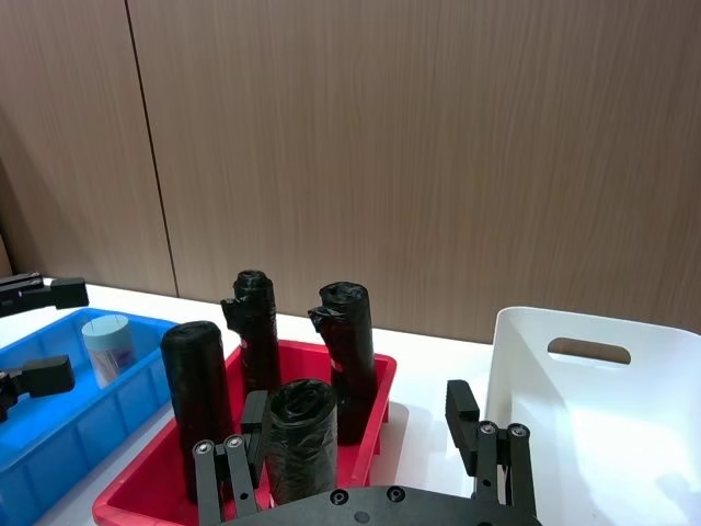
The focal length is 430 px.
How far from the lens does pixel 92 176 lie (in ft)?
2.339

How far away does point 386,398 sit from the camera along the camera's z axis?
39.6 centimetres

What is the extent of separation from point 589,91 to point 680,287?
0.836 feet

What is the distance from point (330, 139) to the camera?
57.4 centimetres

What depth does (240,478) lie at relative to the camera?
0.126 metres

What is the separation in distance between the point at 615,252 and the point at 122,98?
0.713m

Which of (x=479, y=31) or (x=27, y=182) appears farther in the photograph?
(x=27, y=182)

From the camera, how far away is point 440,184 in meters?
0.550

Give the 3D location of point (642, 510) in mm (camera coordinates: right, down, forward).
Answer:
(248, 208, 361)

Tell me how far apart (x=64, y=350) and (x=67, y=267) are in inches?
13.49

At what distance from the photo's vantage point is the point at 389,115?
540 millimetres

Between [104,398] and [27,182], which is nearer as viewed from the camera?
[104,398]

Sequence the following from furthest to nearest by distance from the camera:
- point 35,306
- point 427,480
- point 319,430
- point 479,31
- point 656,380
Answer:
point 479,31 > point 656,380 > point 427,480 > point 35,306 > point 319,430

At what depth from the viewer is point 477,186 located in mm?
537

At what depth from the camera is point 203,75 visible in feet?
1.956

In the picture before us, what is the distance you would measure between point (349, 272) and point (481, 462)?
51.3cm

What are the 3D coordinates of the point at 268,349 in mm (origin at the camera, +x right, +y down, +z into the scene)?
(-82, 88, 446)

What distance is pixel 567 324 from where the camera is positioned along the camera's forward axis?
448 mm

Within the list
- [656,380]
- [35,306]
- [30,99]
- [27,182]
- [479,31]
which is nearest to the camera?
[35,306]

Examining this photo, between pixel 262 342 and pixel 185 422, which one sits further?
pixel 262 342

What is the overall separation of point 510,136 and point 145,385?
1.629ft

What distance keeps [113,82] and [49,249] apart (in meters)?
0.363

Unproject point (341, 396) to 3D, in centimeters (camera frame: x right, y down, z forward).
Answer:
(-0.7, 12.9, 41.8)
